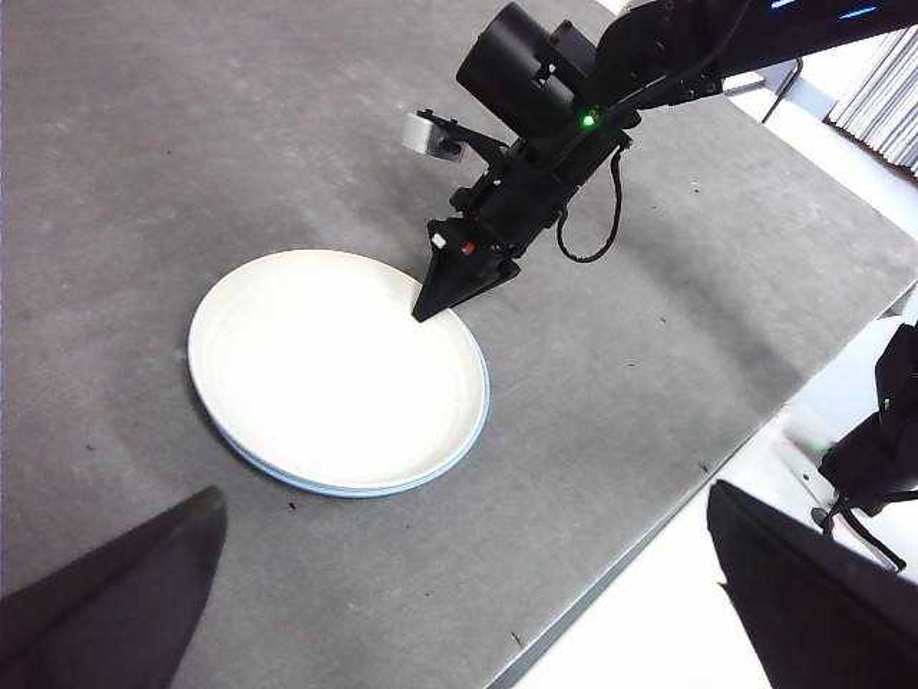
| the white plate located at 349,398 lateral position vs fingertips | left: 3.4 inches |
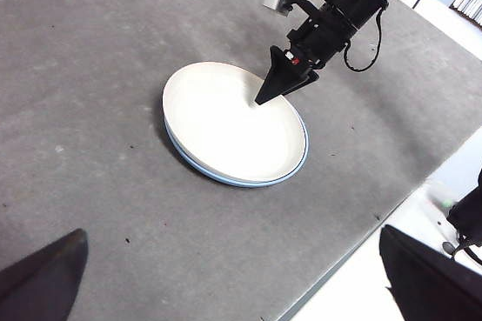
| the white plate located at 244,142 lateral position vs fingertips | right: 0.5 inches |
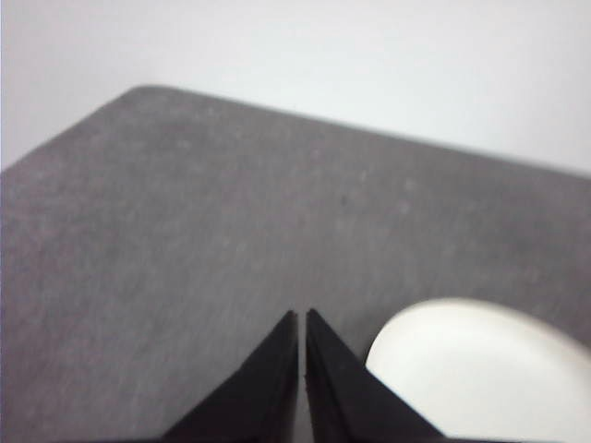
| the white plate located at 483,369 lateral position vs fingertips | right: 5.4 inches |
